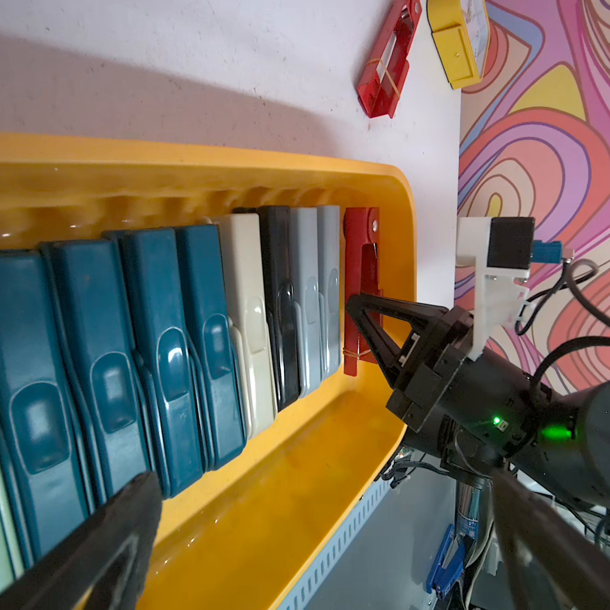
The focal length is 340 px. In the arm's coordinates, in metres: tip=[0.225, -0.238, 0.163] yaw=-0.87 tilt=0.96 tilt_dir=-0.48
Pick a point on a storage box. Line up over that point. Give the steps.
Storage box: at (279, 159)
Going straight down, the gripper lands at: (128, 389)
Gap right in the image ≈ 0.064 m
Gap up in the image ≈ 0.104 m
Image right, in the arm's axes = (cos(yaw), sin(yaw)) = (cos(-0.87), sin(-0.87)) = (0.645, -0.764)
Image up, in the arm's axes = (-sin(yaw), cos(yaw)) = (0.764, 0.645)
Move = gap right × image right + gap up × image up = 0.064 × (0.645, -0.764) + 0.104 × (0.764, 0.645) = (0.121, 0.018) m
New position = tip + move = (0.225, -0.238) + (0.121, 0.018) = (0.346, -0.220) m
Distance to move = √(0.121² + 0.018²) = 0.122 m
Already lined up (within 0.02 m)? 0.122 ≥ 0.02, so no
